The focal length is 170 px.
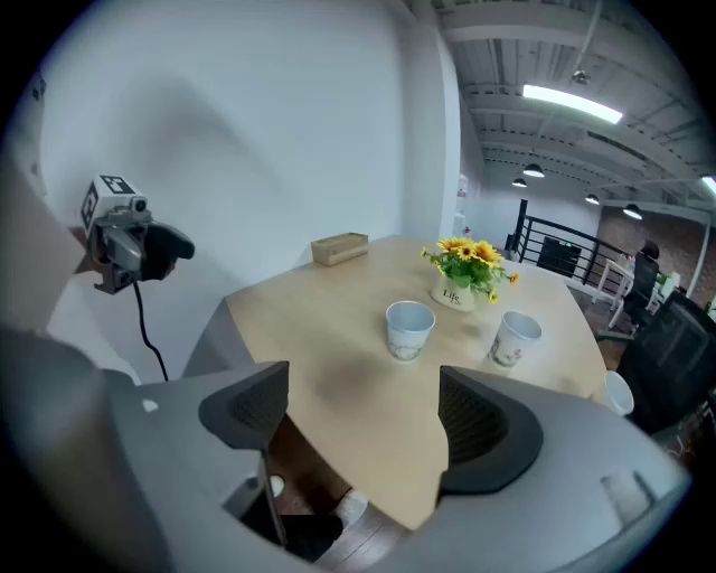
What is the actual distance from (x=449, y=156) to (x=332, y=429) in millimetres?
1552

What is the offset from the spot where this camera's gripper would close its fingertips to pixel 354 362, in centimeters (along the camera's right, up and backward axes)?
(0.0, -8.2, -17.1)

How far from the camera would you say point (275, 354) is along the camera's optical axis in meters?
0.291

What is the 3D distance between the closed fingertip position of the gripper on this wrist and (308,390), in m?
0.180

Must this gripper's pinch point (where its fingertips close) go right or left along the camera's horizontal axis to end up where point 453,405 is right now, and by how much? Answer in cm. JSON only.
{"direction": "right", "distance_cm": 5.4}

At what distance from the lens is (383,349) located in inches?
11.78

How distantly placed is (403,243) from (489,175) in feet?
18.347

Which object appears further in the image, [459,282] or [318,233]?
[318,233]

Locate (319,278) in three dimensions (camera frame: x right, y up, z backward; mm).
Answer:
(-134, 23, -570)

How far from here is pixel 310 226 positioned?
65.5cm

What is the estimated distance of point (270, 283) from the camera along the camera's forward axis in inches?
21.49

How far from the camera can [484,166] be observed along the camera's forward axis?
3761 millimetres

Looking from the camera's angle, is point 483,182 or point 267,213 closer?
point 267,213

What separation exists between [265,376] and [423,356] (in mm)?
281

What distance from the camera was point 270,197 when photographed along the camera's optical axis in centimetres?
49.8

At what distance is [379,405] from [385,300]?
0.268 m

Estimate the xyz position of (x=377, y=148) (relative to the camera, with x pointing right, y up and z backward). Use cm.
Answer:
(10.7, 75.5, -78.1)

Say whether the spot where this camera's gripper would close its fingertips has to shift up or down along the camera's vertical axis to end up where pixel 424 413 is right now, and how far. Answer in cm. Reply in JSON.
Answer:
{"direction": "down", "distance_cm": 12.5}

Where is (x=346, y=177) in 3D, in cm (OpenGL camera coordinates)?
(-5.6, 49.8, -70.4)

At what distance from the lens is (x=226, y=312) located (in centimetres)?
45.4

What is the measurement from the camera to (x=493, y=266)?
0.301 metres

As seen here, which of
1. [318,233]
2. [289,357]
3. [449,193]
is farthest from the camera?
[449,193]

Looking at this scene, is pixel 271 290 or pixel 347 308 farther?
pixel 271 290

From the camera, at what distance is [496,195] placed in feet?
12.597

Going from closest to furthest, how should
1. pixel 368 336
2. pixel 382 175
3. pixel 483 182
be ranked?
pixel 368 336
pixel 382 175
pixel 483 182

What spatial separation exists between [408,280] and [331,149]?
62.6cm

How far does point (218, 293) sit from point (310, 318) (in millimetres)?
358
